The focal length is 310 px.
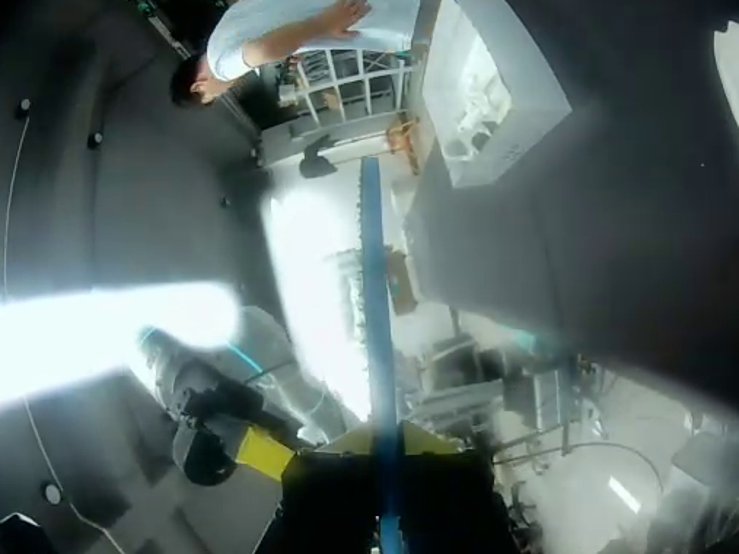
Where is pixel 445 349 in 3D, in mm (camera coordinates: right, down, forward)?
(1114, 1057, 4365)

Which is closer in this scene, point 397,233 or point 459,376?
point 459,376

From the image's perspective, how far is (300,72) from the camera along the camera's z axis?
320.0cm

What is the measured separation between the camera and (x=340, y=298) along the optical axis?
170.7 centimetres

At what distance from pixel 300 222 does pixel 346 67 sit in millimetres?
2507

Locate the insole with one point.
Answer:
(376,322)

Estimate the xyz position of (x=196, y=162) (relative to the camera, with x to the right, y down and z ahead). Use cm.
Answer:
(-233.5, -158.5, 347.5)

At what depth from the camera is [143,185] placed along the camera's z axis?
8.210 feet

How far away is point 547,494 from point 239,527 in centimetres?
351.5

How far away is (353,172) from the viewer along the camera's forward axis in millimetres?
4793

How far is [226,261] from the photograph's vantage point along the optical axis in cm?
430.7

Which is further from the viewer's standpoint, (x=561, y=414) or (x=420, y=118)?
(x=420, y=118)

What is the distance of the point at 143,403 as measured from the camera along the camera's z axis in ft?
7.204

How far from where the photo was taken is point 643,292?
270 mm

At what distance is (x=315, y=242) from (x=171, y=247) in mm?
2297

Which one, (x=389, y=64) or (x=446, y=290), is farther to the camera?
(x=389, y=64)

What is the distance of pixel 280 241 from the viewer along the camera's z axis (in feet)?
15.933

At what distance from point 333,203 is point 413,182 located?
1294mm
